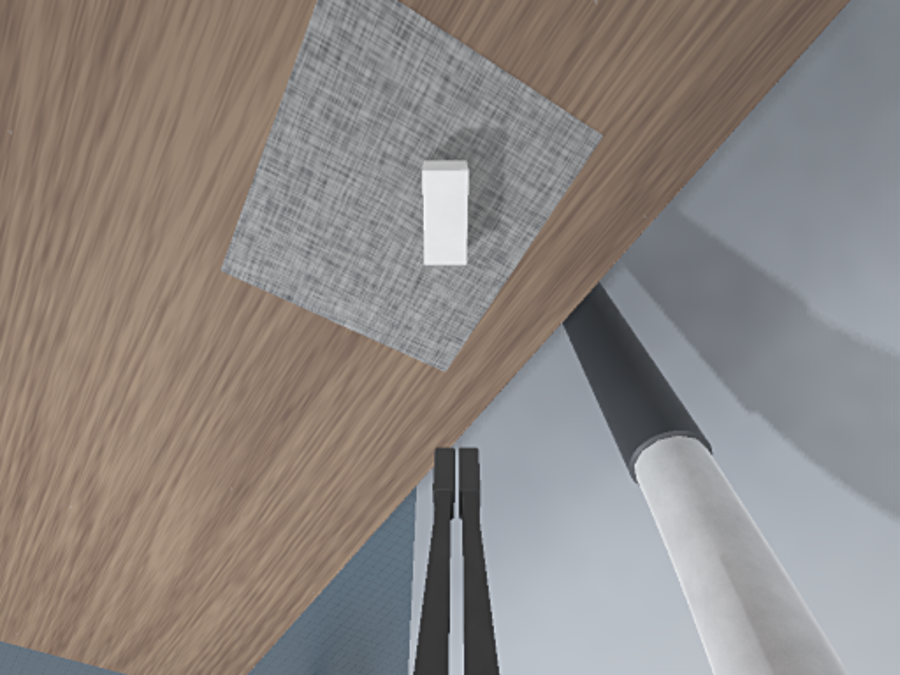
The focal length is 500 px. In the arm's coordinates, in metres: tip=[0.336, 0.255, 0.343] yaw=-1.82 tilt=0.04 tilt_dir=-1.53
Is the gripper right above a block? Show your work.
Block: at (445, 211)
Going straight down, the gripper lands at: (444, 216)
Error right in the image ≈ 0.000 m
Error up in the image ≈ 0.003 m
Image right, in the arm's axes = (cos(yaw), sin(yaw)) = (cos(-1.82), sin(-1.82)) = (-0.247, -0.969)
Image up, in the arm's axes = (-sin(yaw), cos(yaw)) = (0.969, -0.247)
Move = error right × image right + error up × image up = 0.000 × (-0.247, -0.969) + 0.003 × (0.969, -0.247) = (0.003, -0.001) m
Target = tip + move = (0.336, 0.255) + (0.003, -0.001) = (0.339, 0.254) m
Distance to move = √(0.003² + (-0.001)²) = 0.003 m
Lined up (within 0.02 m)? 0.003 < 0.02, so yes
